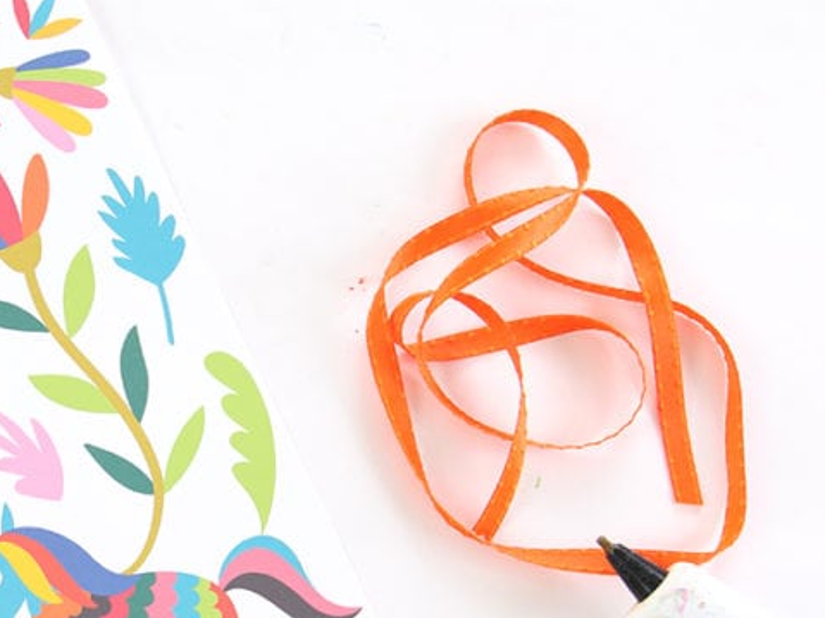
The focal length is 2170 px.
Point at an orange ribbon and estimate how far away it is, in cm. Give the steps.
Location: (524, 333)
Edges: (450, 216), (705, 558)
Apparent size = sqrt((705 - 450)^2 + (558 - 216)^2) = 427 px
True size ≈ 15.0 cm
Distance = focal length * true size / apparent size = 2170 * 15.0 / 427 = 76.2 cm
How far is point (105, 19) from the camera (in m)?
0.776
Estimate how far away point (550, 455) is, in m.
0.768
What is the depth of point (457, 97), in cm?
78.0
